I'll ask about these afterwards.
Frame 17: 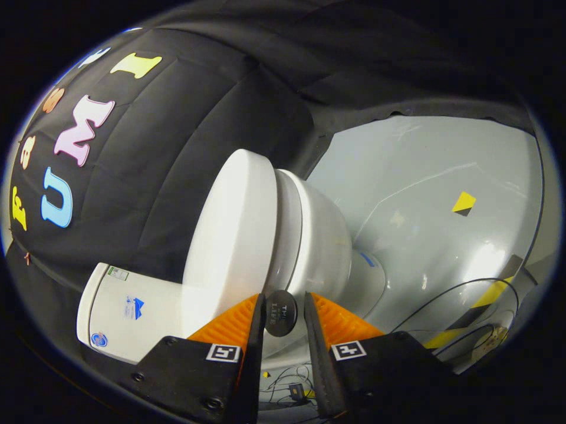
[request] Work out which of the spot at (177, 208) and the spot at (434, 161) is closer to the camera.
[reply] The spot at (434, 161)
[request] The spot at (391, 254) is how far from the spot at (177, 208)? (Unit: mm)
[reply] About 802 mm
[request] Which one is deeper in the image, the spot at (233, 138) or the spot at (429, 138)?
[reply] The spot at (233, 138)
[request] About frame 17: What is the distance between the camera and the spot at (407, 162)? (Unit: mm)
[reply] About 430 mm
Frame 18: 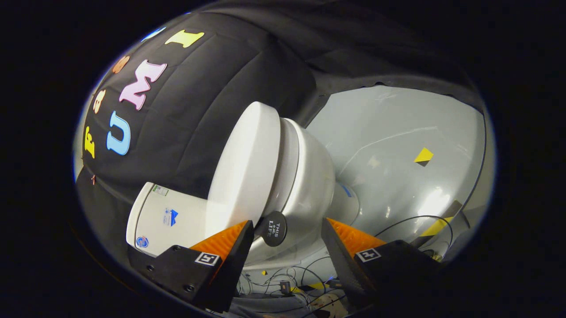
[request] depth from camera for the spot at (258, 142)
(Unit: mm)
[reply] About 151 mm
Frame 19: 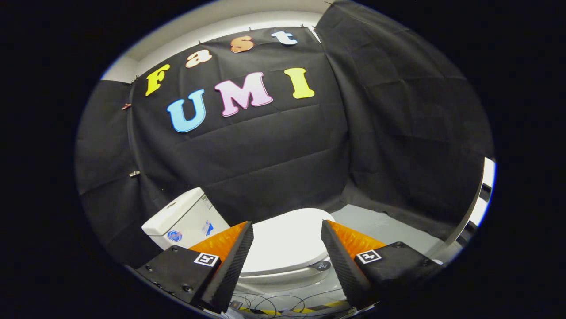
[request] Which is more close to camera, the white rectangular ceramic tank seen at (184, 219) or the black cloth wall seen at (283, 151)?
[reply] The white rectangular ceramic tank
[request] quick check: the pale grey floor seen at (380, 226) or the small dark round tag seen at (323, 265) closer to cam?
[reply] The small dark round tag
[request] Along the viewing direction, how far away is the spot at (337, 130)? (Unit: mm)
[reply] About 1044 mm
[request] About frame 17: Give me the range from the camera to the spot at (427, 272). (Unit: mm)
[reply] About 274 mm
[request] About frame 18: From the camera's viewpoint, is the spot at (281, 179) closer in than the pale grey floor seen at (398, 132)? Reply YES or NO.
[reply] YES
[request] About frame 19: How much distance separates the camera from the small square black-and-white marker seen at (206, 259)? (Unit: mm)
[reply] About 61 mm
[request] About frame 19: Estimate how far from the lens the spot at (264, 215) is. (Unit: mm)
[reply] About 1029 mm
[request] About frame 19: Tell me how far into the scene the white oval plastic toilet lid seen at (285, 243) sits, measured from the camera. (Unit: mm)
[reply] About 416 mm
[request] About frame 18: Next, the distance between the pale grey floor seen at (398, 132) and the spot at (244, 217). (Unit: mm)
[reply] About 481 mm
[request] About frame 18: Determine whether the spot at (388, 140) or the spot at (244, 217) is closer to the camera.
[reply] The spot at (244, 217)
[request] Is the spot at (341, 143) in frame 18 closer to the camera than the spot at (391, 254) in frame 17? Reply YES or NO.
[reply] NO
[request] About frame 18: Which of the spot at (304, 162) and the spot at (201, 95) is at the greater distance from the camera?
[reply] The spot at (201, 95)
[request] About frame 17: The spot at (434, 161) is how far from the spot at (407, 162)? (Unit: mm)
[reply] About 87 mm
